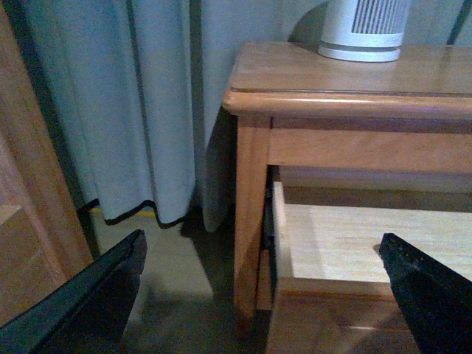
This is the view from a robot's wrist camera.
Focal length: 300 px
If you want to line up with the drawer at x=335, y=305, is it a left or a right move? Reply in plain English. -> The side of the gripper that the drawer at x=335, y=305 is on is the right.
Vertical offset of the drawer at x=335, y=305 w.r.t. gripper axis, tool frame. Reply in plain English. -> To line the gripper up with the drawer at x=335, y=305 in its own frame, it must move 10 centimetres down.
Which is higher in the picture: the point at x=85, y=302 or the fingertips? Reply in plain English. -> In the picture, the fingertips appear higher than the point at x=85, y=302.
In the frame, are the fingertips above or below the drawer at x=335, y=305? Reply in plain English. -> In the frame, the fingertips are above the drawer at x=335, y=305.
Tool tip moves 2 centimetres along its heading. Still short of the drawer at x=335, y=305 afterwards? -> Yes.
